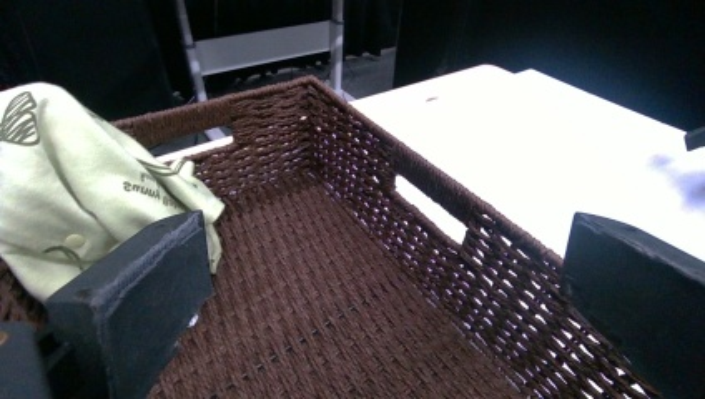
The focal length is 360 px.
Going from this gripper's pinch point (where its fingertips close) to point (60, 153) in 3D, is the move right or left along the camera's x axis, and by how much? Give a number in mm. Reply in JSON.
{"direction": "left", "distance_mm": 171}

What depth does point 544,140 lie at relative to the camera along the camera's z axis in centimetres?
53.2

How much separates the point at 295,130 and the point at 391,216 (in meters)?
0.151

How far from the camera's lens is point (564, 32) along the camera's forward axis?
1.113m

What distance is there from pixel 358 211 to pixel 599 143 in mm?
405

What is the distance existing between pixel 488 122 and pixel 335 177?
0.985 ft

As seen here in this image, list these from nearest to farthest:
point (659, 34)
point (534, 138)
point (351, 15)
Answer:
point (534, 138) < point (659, 34) < point (351, 15)

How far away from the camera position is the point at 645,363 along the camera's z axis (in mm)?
70

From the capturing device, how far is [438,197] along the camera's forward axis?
26.8 centimetres

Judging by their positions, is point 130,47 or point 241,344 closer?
point 241,344

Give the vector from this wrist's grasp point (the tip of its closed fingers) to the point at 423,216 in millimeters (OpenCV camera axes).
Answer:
(49, 8, 185)

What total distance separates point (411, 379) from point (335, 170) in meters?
0.219

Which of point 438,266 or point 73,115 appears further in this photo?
point 438,266

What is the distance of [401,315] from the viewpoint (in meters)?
0.302

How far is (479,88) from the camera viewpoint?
25.72 inches

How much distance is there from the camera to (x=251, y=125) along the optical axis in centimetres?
36.2

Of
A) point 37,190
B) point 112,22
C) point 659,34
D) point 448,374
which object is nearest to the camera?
point 37,190

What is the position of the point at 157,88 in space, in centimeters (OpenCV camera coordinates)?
(-72.9, -41.4, 134.6)

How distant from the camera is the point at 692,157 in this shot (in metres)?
0.520

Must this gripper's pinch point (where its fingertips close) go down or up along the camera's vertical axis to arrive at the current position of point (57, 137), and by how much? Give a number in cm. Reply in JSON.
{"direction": "up", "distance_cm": 4.1}

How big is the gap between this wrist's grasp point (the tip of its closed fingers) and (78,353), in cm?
8.0

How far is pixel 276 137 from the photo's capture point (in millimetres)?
387

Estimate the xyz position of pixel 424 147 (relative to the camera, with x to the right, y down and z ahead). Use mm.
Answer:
(103, -72, 501)

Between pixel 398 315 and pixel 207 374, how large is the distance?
153 millimetres

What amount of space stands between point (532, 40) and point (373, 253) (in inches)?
48.28

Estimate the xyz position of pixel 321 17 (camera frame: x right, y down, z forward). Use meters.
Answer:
(-0.149, -0.924, 1.824)

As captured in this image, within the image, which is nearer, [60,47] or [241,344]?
[241,344]
